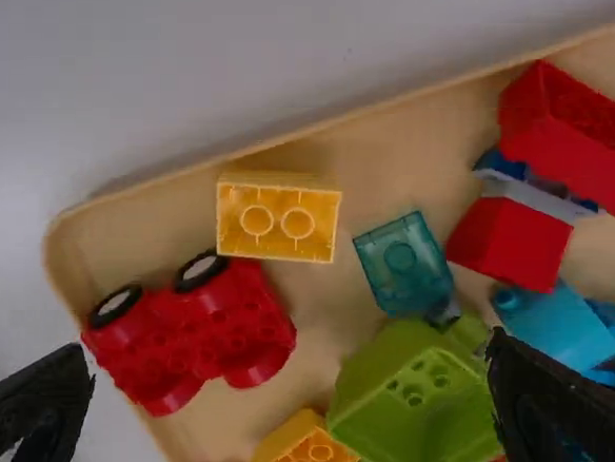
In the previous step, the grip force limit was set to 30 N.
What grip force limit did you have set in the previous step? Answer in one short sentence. The grip force limit was set to 30 N.
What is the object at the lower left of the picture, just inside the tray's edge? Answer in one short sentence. It is a red toy piece with round wheels, some of which have black tyres.
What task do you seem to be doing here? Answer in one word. Picking
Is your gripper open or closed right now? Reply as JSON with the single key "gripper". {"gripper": "open"}
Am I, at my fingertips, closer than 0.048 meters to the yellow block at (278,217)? no
